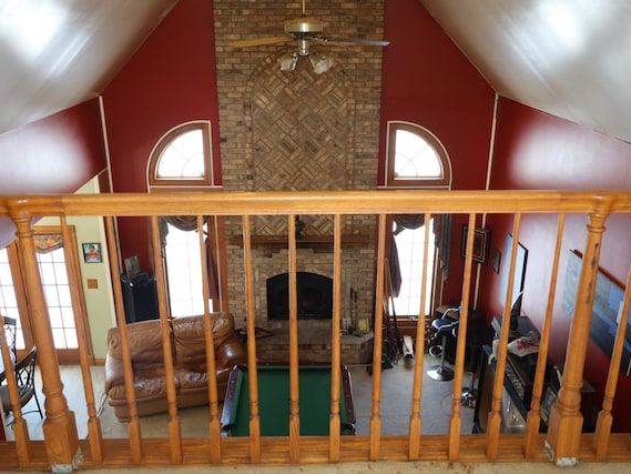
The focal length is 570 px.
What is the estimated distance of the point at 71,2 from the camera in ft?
13.1

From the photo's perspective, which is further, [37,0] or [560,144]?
[560,144]

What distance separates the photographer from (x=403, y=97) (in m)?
7.66

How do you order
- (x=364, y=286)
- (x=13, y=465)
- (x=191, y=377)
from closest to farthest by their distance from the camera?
(x=13, y=465), (x=191, y=377), (x=364, y=286)

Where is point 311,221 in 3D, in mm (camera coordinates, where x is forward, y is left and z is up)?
(8039, 63, 218)

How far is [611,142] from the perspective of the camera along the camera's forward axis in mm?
4770

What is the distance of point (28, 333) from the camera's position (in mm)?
7911

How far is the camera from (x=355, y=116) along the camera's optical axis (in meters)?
7.57

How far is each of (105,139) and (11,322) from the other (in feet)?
8.76

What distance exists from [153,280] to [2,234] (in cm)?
333

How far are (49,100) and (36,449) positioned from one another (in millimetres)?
4331

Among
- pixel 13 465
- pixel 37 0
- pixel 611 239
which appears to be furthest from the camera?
pixel 611 239

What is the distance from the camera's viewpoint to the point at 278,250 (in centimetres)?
803

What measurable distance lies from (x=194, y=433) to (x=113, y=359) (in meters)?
1.38

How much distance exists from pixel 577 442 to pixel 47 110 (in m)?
5.56

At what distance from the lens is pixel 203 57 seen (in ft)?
24.4

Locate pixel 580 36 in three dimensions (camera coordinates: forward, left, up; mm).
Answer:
(3755, -1729, 1310)

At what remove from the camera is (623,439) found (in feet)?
7.25

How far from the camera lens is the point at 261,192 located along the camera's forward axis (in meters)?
1.94

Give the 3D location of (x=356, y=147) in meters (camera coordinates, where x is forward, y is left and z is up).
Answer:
(7.68, -0.55, 1.20)

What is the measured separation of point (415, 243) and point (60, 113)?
16.3ft

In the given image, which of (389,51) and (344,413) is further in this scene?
(389,51)
